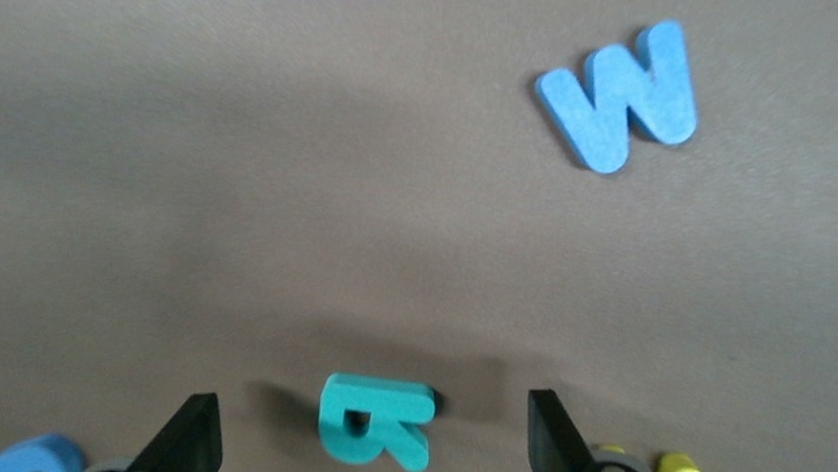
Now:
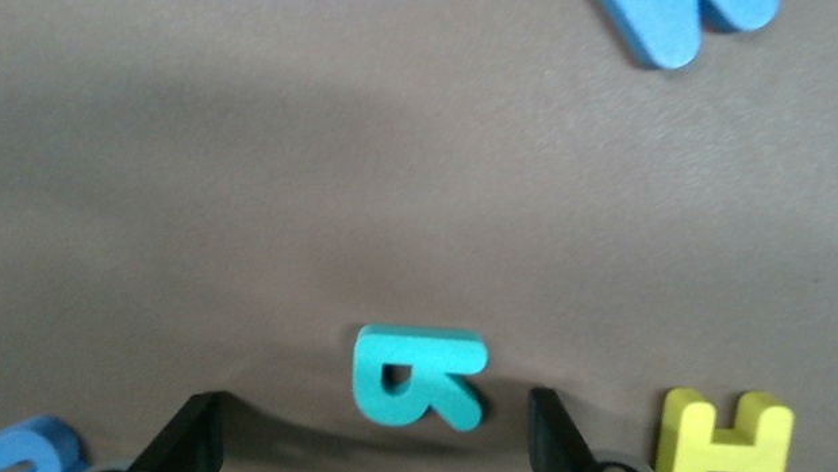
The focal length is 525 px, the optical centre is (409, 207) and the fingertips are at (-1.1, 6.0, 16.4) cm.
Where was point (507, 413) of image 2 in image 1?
[453, 457]
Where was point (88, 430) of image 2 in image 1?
[90, 448]
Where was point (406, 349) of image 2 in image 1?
[366, 398]
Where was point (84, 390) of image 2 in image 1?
[87, 410]
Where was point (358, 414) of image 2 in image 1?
[322, 452]
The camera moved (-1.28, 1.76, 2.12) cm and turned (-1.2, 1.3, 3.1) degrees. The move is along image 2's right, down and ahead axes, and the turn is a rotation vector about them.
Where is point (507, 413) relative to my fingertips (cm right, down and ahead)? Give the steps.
Same point in image 1: (453, 457)
Lens distortion: small
Corrected for the turn = (453, 457) rotated by (1.2, -1.3, -3.1) degrees = (454, 441)
Shift in x = 454 - 507 = -53 px
Pixels from centre = 454 - 409 = 45 px
Depth = (focal length × move right - pixels from centre × move ahead) / shift = (525 × (-1.28) - 45 × 2.12) / (-53) = (-672 - 95.4) / (-53) = -767.4 / (-53) = 14.5 cm
Right of the camera = (x - centre x) × depth / focal length = (507 - 409) × 14.5 / 525 = 2.7 cm
Down from the camera = (y - centre y) × depth / focal length = (413 - 207) × 14.5 / 525 = 5.7 cm
Offset = (right, down, depth) - fingertips = (2.7, 5.7, 14.5) - (-1.1, 6.0, 16.4) = (3.8, -0.3, -1.9) cm
Between the fingers? maybe
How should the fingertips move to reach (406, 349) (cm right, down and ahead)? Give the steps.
Same point in image 1: (366, 398)
Lens distortion: small
Corrected for the turn = (366, 398) rotated by (1.2, -1.3, -3.1) degrees = (364, 388)
Shift in x = 364 - 406 = -42 px
Pixels from centre = 364 - 409 = -45 px
Depth = (focal length × move right - pixels from centre × move ahead) / shift = (525 × (-1.28) - (-45) × 2.12) / (-42) = (-672 - (-95.4)) / (-42) = -576.6 / (-42) = 13.7 cm
Right of the camera = (x - centre x) × depth / focal length = (406 - 409) × 13.7 / 525 = -0.1 cm
Down from the camera = (y - centre y) × depth / focal length = (349 - 207) × 13.7 / 525 = 3.7 cm
Offset = (right, down, depth) - fingertips = (-0.1, 3.7, 13.7) - (-1.1, 6.0, 16.4) = (1.0, -2.3, -2.7) cm
Between the fingers? no
